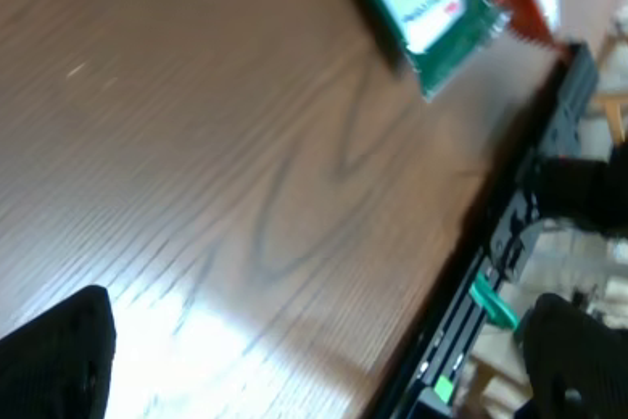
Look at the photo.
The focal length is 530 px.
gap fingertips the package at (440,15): 33.8 cm
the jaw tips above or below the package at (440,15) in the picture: below
